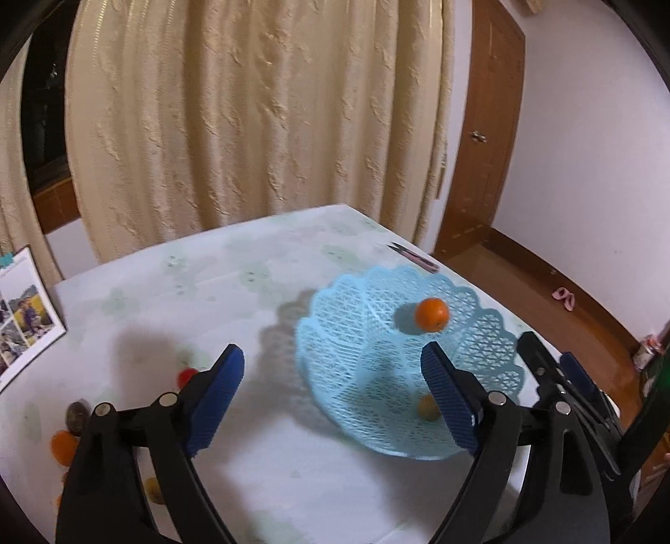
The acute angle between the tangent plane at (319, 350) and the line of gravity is 36°.
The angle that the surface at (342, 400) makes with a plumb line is 42°.
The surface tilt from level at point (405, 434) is 43°.
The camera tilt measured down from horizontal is 37°.
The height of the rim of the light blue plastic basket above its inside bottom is 5 cm.
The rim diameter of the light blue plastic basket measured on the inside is 20 cm.
